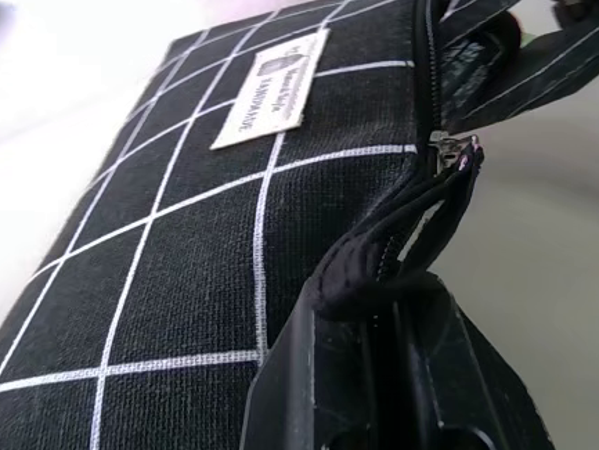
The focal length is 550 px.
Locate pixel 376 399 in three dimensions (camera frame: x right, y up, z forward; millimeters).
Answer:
(10, -22, 67)

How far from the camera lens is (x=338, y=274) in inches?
2.94

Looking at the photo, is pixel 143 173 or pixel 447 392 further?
pixel 143 173

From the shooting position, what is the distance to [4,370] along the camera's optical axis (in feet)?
0.421

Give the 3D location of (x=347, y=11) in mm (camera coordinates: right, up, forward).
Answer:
(16, 68, 178)

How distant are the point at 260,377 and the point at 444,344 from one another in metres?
0.024

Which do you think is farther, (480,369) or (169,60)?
(169,60)

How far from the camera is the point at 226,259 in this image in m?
0.121

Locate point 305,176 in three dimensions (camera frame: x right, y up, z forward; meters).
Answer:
(0.001, 0.011, 0.125)

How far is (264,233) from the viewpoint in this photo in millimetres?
120

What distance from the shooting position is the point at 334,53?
16.2 centimetres

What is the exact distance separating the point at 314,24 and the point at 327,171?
8.1 cm

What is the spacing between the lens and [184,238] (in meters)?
0.133

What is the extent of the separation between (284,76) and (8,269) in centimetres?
10.5

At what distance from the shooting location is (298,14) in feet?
0.645

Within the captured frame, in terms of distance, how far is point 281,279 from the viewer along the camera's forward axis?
11.2cm

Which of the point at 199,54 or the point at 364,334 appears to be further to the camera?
the point at 199,54

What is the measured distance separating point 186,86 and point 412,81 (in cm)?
9.3

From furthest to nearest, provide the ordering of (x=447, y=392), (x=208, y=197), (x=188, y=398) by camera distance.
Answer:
(x=208, y=197) > (x=188, y=398) > (x=447, y=392)

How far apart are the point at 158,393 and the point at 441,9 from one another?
0.114 meters

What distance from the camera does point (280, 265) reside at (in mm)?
114

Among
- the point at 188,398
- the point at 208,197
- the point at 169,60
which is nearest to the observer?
the point at 188,398
